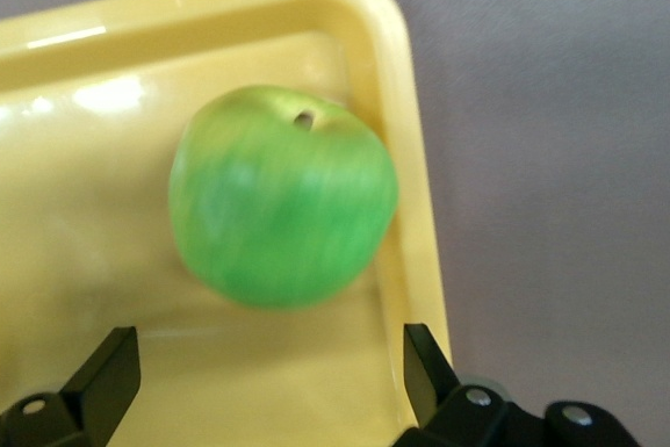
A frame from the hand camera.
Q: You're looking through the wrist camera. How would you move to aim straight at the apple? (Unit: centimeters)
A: right by 0.4, up by 5.5
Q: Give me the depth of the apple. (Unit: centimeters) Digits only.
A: 13.6
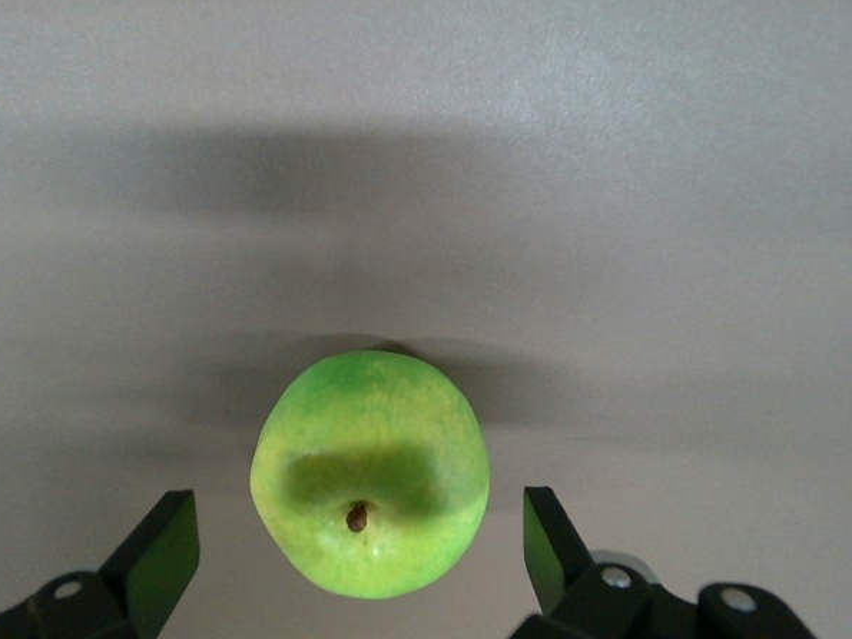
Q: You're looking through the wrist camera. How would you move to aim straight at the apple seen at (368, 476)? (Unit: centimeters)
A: right by 0.2, up by 0.6
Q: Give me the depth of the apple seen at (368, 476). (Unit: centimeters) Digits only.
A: 16.6
